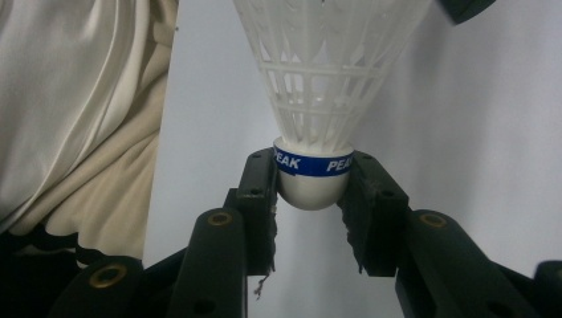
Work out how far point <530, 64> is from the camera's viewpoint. 7.6 inches.
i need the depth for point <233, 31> 7.5 inches.
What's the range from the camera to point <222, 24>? 7.5 inches.
